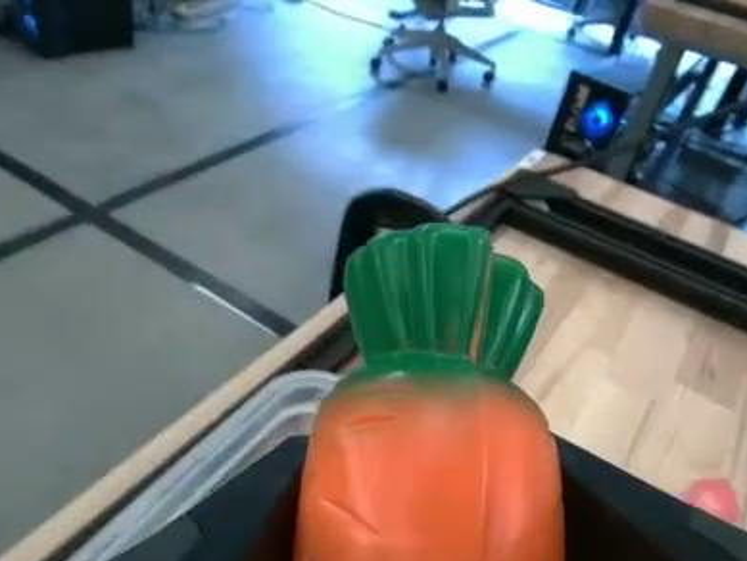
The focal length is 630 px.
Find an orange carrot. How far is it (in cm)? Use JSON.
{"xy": [423, 504], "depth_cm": 7.8}
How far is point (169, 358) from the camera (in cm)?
155.2
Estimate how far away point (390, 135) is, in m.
2.812
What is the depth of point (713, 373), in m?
0.459
